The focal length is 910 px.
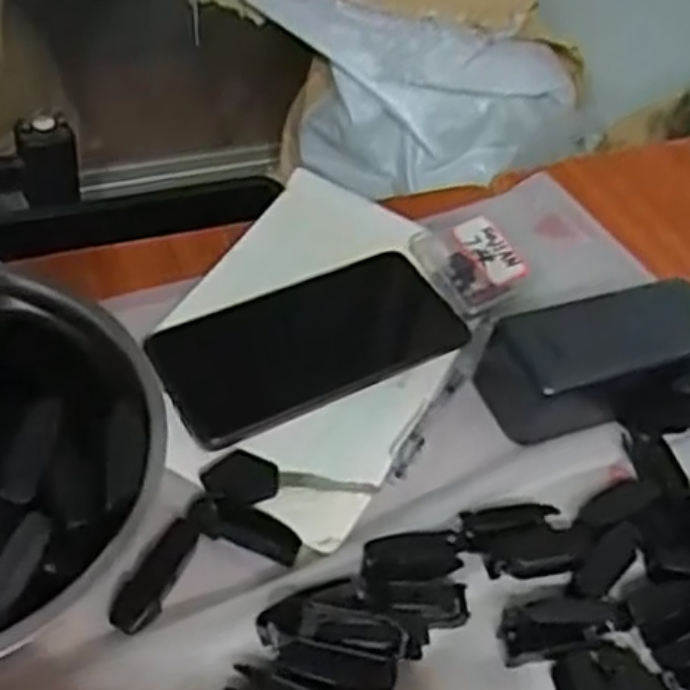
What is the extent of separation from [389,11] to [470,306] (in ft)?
2.19

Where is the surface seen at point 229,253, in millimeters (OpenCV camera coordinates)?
(-66, -53, 520)

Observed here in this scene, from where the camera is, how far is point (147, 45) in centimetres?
129.3

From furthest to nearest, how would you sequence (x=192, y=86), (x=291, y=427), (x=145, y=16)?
(x=192, y=86), (x=145, y=16), (x=291, y=427)

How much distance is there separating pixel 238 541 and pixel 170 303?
0.15 m

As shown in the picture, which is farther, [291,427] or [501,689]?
[291,427]

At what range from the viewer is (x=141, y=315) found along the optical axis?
488 millimetres

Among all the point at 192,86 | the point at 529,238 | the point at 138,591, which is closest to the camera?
the point at 138,591

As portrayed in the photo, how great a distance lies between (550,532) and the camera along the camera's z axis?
0.43m

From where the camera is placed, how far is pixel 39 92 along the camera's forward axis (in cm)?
136.2

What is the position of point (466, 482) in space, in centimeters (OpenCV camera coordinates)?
(6.0, 6.8, 45.0)

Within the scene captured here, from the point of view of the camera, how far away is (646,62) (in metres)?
1.42

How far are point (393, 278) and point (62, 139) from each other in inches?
28.02

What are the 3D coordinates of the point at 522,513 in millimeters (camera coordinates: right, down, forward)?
(84, 80, 435)

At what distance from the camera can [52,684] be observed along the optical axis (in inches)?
13.86

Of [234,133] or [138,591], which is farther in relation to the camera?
[234,133]

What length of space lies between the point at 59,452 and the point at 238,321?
14.5cm

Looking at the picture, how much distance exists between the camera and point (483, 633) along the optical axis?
407 millimetres

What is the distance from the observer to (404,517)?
432 millimetres

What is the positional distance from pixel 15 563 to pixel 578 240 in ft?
1.27

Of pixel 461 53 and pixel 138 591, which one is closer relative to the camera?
pixel 138 591

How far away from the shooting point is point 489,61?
105.7 centimetres
